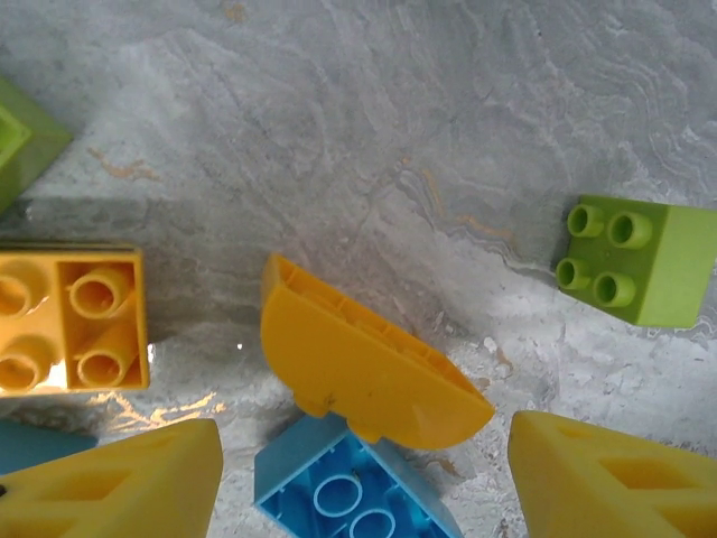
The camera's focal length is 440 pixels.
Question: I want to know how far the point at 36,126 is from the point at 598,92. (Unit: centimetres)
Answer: 14.1 centimetres.

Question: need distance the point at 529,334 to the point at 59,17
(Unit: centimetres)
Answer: 15.0 centimetres.

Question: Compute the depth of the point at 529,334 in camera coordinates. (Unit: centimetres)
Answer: 14.3 centimetres.

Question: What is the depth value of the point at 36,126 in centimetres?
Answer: 8.3 centimetres.

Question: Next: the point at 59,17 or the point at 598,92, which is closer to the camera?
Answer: The point at 59,17.

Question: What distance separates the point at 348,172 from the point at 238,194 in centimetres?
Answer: 2.9 centimetres.

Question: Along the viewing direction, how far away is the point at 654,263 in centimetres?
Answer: 10.7 centimetres.

